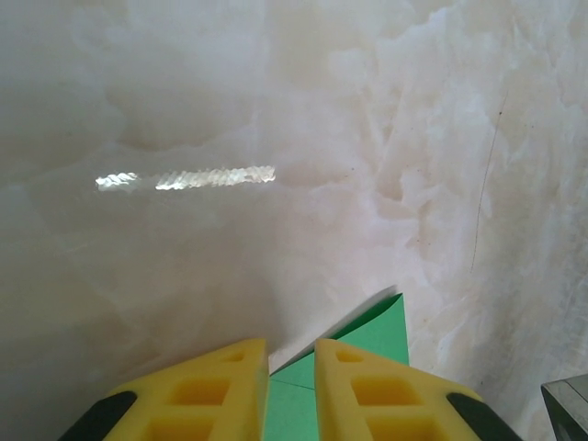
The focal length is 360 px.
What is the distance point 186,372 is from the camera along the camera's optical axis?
0.071 metres

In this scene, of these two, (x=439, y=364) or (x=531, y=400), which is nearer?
(x=439, y=364)

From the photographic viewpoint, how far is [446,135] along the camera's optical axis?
129mm

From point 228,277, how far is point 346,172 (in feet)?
0.145

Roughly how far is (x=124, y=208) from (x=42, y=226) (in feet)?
0.044

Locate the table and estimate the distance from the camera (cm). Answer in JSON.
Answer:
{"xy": [275, 138], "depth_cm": 8.5}

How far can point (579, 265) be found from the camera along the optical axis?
0.264 metres

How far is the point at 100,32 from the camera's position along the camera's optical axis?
0.060 m

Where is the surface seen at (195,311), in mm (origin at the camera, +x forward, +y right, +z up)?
(80, -21, -20)

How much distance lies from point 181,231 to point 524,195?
178mm

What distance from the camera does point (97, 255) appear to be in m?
0.066

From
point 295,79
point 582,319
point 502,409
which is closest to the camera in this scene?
point 295,79

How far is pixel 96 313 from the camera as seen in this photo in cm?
6.8

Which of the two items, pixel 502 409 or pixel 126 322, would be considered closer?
pixel 126 322

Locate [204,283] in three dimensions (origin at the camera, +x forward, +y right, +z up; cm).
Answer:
(8.0, -1.9, -1.3)

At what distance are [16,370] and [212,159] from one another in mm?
52

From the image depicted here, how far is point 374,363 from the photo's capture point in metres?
0.075

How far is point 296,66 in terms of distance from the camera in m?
0.085
